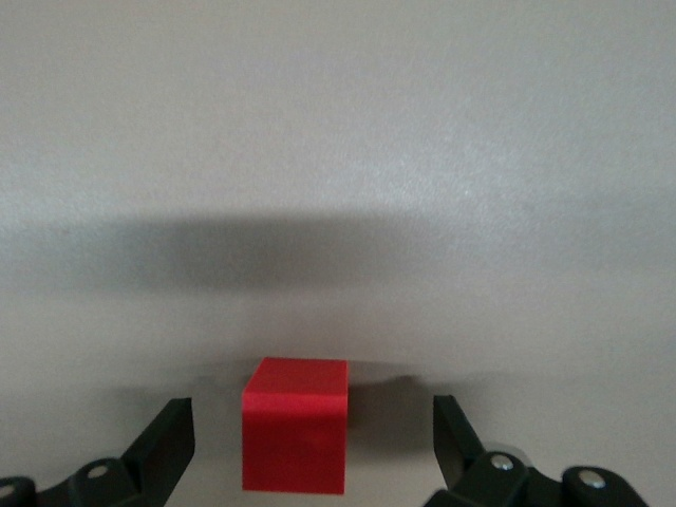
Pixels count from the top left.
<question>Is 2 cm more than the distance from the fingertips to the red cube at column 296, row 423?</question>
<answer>No</answer>
